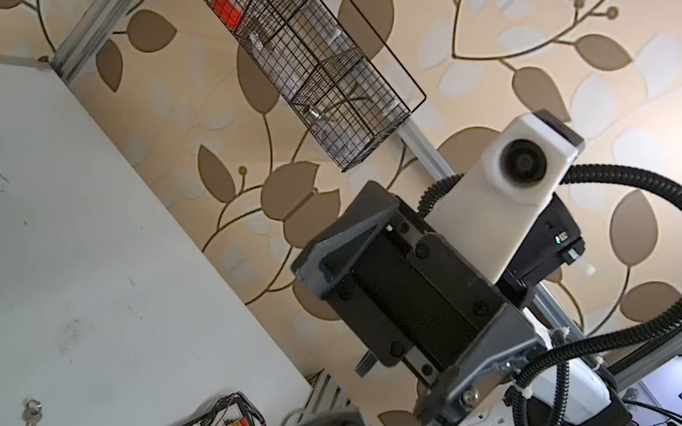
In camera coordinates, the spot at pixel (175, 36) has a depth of 79.7 cm.
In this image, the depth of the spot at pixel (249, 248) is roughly 83.8 cm.
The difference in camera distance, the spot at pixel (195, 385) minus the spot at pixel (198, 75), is -21.0 cm.
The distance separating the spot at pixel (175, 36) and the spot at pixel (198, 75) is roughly 7.6 cm.
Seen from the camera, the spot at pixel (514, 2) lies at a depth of 65.7 cm.
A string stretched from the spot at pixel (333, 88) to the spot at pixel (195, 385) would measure 44.1 cm.
